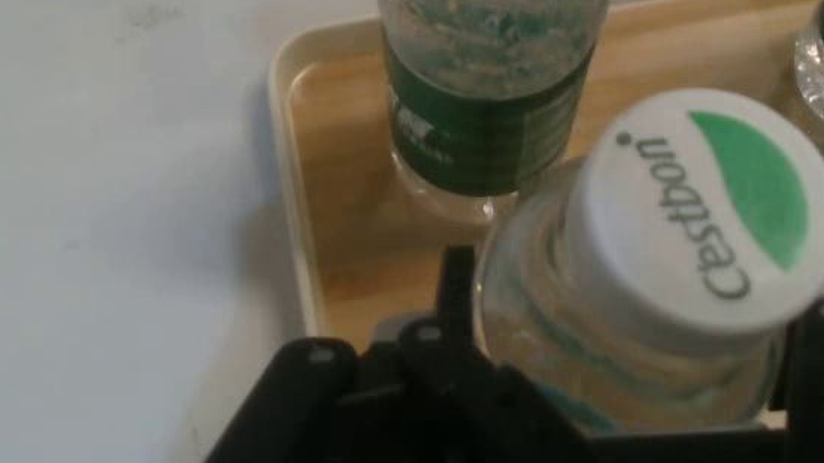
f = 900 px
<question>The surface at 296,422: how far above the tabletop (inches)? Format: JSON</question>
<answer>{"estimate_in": 6.9}</answer>
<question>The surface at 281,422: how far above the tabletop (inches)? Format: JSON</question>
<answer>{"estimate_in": 6.9}</answer>
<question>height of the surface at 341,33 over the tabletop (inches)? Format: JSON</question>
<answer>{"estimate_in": 0.7}</answer>
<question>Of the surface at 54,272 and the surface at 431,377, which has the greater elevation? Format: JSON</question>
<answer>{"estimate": "surface at 431,377"}</answer>
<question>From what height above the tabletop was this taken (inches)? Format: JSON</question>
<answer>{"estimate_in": 11.6}</answer>
